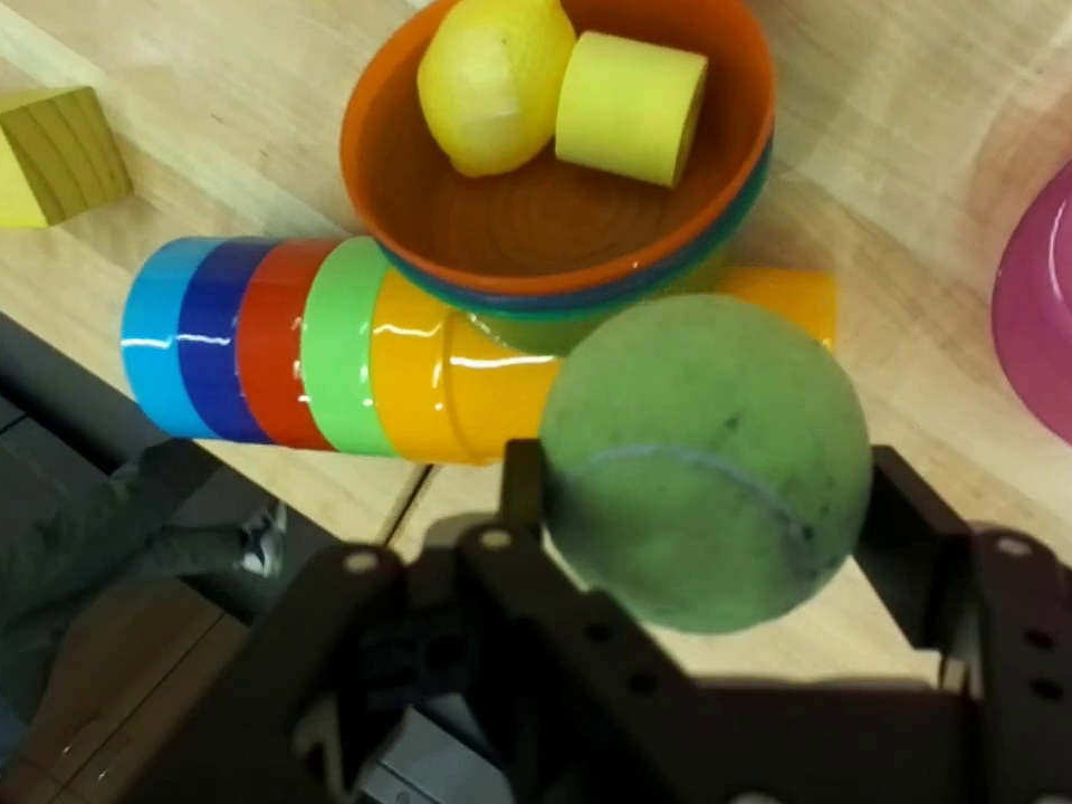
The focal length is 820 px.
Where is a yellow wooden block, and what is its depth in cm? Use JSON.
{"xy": [31, 163], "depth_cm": 35.1}
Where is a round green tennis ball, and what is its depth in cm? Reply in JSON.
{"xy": [701, 426], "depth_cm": 12.8}
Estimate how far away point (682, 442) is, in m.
0.128
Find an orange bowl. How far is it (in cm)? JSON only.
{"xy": [557, 227], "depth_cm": 23.4}
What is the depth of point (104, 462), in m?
2.353
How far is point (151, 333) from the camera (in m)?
0.311
